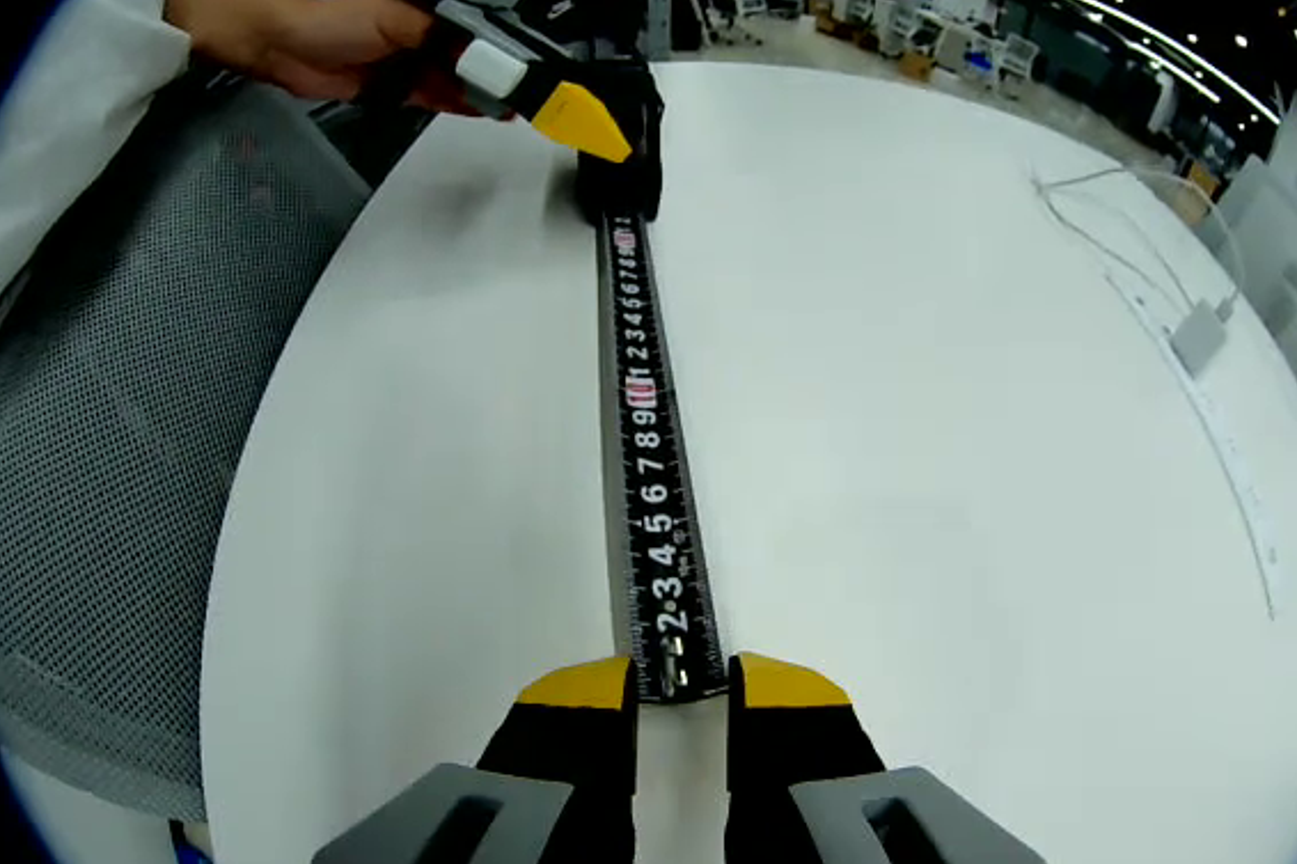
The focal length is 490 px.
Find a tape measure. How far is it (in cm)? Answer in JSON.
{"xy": [656, 544], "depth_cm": 14.0}
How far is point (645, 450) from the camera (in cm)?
16.0
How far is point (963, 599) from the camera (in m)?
0.14
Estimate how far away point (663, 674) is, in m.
0.11
